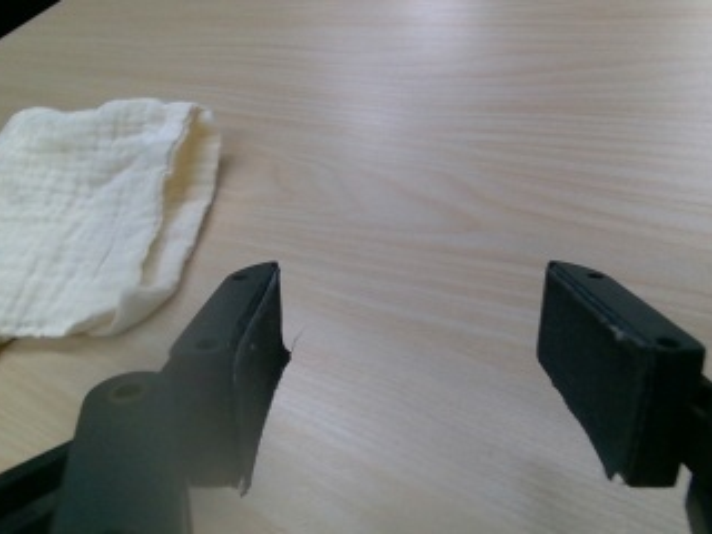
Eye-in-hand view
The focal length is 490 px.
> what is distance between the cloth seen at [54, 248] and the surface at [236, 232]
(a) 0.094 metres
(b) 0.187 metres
a
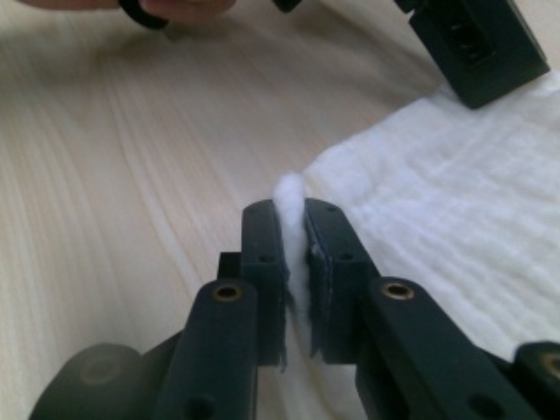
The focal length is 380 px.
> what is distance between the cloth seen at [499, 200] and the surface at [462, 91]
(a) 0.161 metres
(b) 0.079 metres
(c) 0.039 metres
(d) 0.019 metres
c
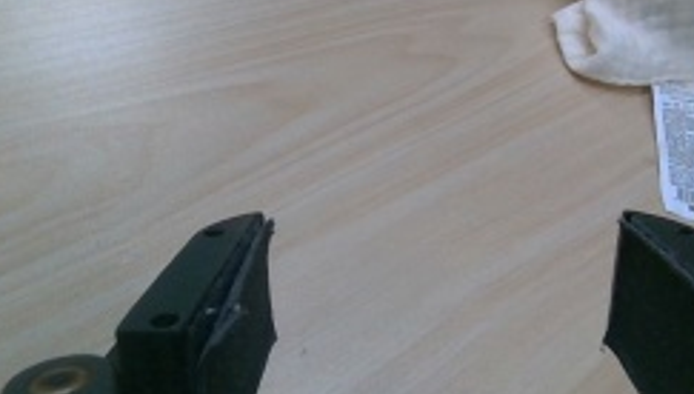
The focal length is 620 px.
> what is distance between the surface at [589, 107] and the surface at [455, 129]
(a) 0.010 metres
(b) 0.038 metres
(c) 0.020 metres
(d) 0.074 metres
d
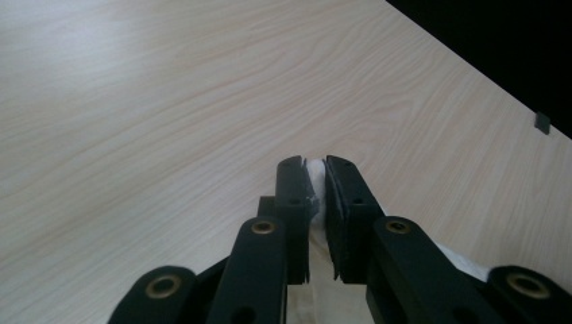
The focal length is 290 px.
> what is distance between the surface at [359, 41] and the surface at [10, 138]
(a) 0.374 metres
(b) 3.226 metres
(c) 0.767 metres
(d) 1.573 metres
a
